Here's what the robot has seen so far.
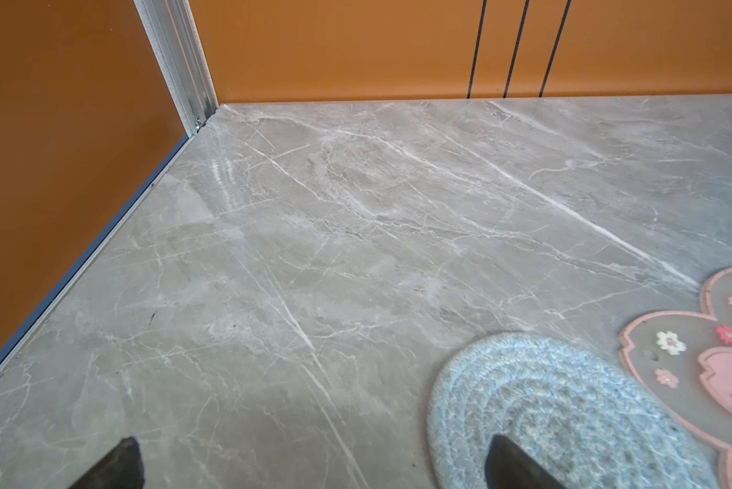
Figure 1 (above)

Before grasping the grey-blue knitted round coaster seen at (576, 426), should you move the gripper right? Yep
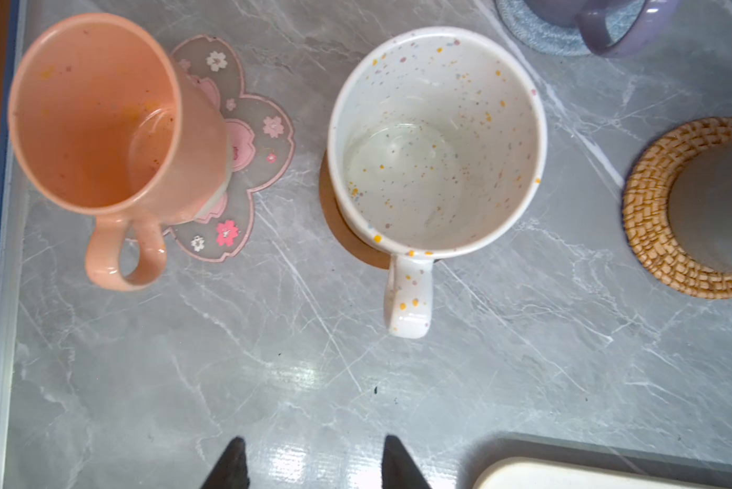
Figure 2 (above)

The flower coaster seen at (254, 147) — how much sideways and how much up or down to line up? Left 4.1 centimeters and up 3.8 centimeters
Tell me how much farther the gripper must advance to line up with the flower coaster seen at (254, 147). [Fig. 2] Approx. 20.3 centimeters
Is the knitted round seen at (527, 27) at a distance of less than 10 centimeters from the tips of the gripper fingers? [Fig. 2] Nope
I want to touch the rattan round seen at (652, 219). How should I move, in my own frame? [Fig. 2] Right 22.3 centimeters, up 0.4 centimeters and forward 15.1 centimeters
